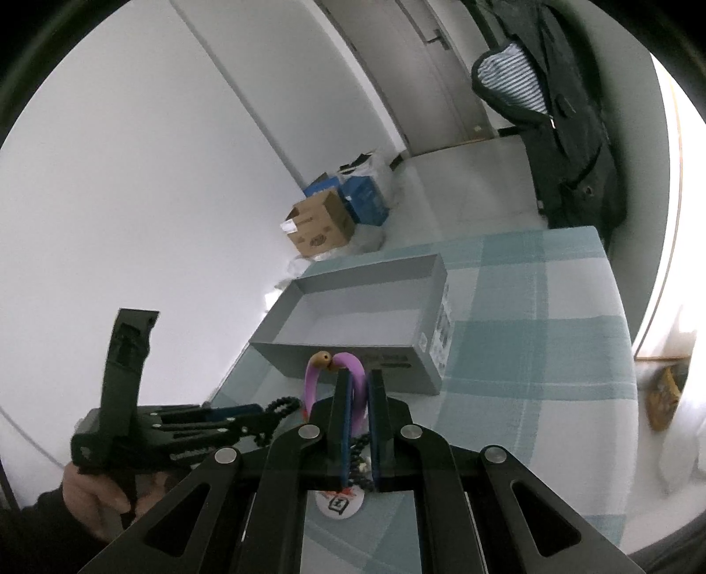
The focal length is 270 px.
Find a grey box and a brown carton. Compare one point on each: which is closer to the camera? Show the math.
Grey box: pixel (386, 313), depth: about 28.6 cm
Brown carton: pixel (320, 224), depth: about 114.6 cm
Depths: 28.6 < 114.6
Answer: grey box
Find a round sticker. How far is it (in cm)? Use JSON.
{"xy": [334, 505], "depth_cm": 15.7}
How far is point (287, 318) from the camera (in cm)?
30.8
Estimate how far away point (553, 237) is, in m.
0.24
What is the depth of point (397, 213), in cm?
149.7
